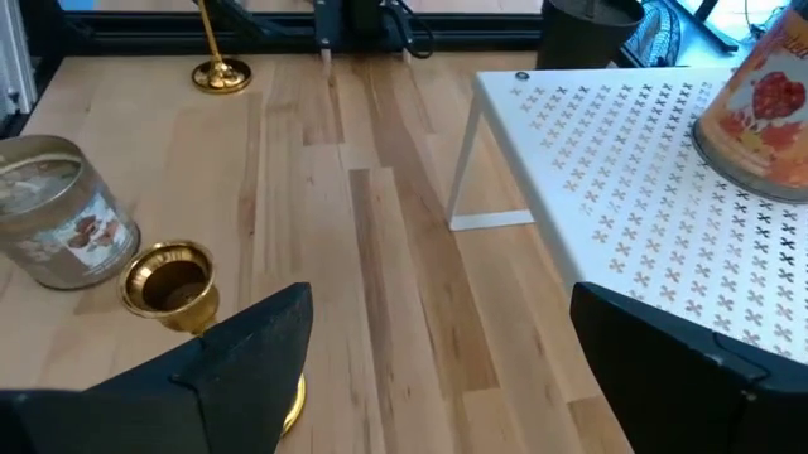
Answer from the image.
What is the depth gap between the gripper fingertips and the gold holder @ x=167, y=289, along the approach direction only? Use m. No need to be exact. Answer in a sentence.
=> The approach-axis offset between the TCP and the gold holder @ x=167, y=289 is 0.04 metres.
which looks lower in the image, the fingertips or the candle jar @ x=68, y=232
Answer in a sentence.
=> The fingertips are lower in the image.
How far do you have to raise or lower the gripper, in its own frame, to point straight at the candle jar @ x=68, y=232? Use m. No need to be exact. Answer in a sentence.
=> The TCP, moving up or down in the gripper's frame to center on the candle jar @ x=68, y=232, needs to go 0.04 metres down.
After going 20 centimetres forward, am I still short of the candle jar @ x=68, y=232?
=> No
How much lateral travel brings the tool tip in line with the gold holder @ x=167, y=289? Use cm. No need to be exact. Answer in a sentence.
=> Lining my fingers up with the gold holder @ x=167, y=289 takes a sideways move of 11 centimetres to the left.
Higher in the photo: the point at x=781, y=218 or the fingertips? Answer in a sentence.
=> The point at x=781, y=218 is higher in the photo.
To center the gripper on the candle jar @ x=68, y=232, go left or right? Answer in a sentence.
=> Relative to the end effector, the candle jar @ x=68, y=232 falls on the left.
